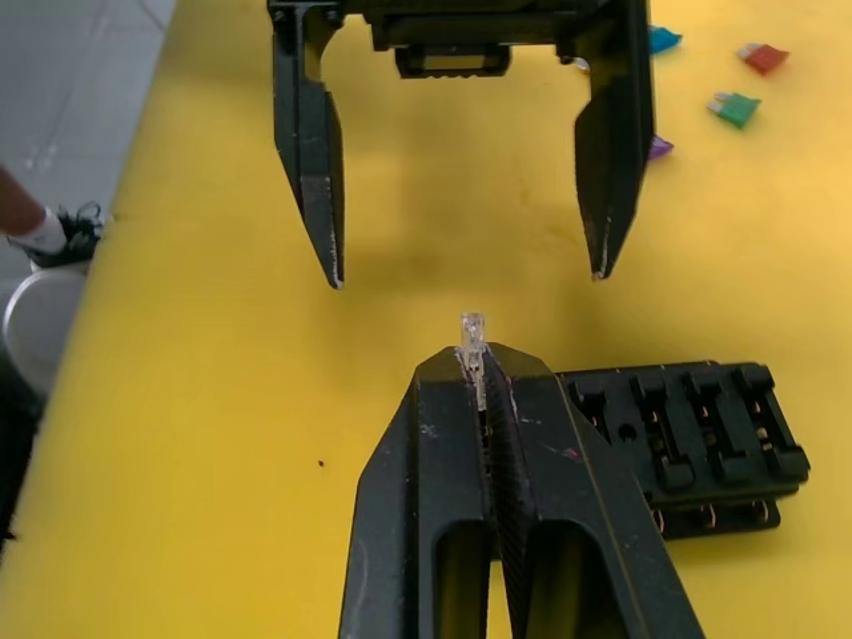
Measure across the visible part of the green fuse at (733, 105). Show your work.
Actual size ≈ 2.0 cm
Opposite edges: (715, 95), (752, 115)
Apparent size = sqrt((752 - 715)^2 + (115 - 95)^2) = 42 px
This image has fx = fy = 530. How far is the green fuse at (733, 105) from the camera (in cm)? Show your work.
Distance = focal length * actual size / apparent size = 530 * 2.0 / 42 = 25.2 cm
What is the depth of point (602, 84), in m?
0.140
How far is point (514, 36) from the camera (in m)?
0.150
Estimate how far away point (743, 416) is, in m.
0.140
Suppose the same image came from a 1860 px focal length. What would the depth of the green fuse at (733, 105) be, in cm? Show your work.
Distance = focal length * actual size / apparent size = 1860 * 2.0 / 42 = 88.6 cm
